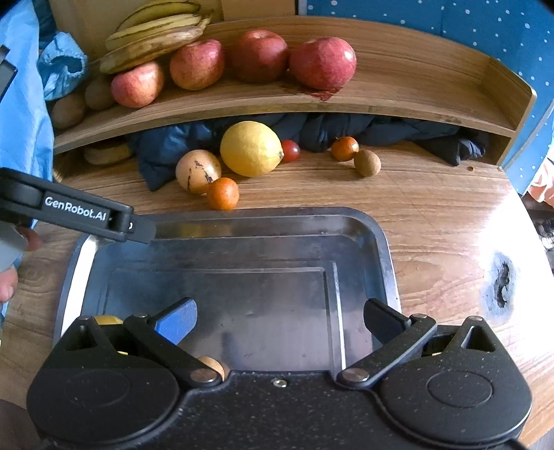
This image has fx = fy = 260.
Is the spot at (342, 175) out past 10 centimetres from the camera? Yep.
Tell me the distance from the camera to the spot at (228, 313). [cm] 19.2
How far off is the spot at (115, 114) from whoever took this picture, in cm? 25.1
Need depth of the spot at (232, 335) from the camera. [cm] 18.3
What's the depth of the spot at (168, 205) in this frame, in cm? 25.4
